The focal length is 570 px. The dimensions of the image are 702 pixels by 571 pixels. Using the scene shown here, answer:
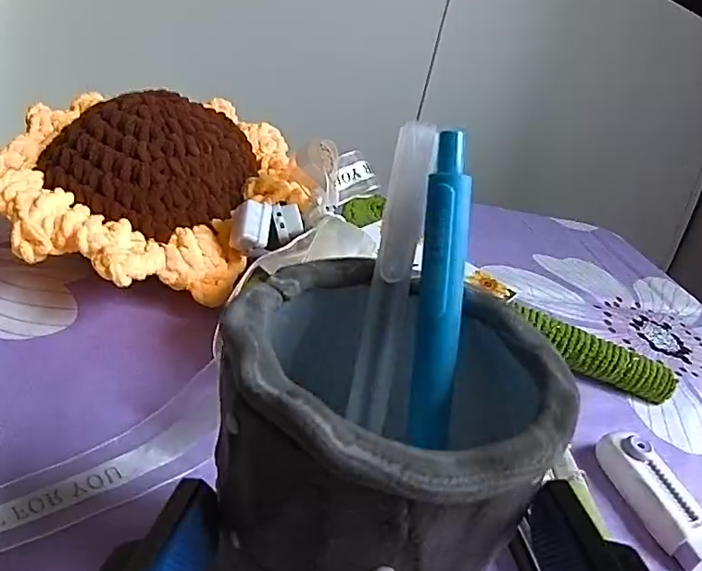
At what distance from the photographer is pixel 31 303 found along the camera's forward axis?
0.845 feet

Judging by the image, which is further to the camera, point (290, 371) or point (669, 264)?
point (669, 264)

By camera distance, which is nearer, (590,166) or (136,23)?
(136,23)

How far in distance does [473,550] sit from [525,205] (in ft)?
2.458

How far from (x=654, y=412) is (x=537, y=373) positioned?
22.3cm

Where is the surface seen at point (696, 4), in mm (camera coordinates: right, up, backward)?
(521, 454, -684)

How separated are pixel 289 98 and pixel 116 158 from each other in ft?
1.313

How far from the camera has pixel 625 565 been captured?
0.077 meters

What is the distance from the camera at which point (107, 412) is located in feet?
0.678

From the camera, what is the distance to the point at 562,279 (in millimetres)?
413

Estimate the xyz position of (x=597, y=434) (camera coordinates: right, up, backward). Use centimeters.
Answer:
(12.2, -7.2, -25.6)

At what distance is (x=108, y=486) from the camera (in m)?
0.176

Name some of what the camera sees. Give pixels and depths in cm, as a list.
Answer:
- pen holder (381, 526): 8.3 cm
- correction tape (654, 499): 20.2 cm
- table (29, 404): 19.9 cm
- crocheted sunflower (140, 191): 26.9 cm

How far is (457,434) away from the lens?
0.419 feet

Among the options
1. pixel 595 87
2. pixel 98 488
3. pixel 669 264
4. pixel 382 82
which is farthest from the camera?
pixel 669 264

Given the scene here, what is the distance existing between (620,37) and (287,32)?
0.450 m

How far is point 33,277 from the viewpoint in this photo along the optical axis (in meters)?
0.276

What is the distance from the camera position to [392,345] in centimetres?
13.0
